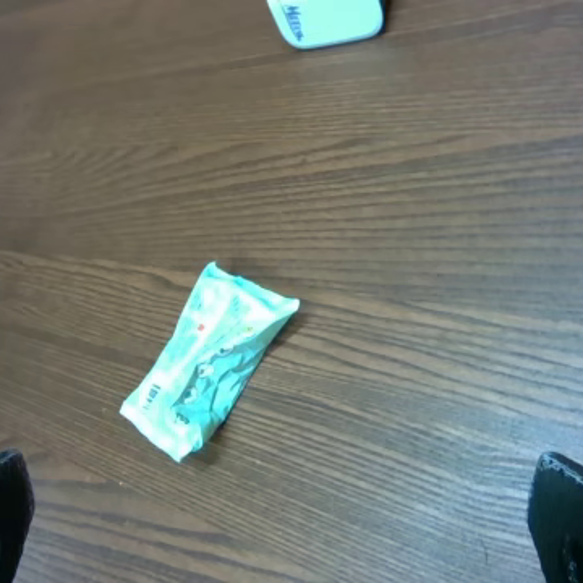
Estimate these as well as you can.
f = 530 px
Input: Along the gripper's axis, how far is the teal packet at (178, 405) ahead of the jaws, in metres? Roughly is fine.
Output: 0.20
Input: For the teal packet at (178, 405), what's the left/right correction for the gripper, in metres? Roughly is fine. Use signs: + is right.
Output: -0.06
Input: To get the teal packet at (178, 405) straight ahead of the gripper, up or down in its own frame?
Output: down
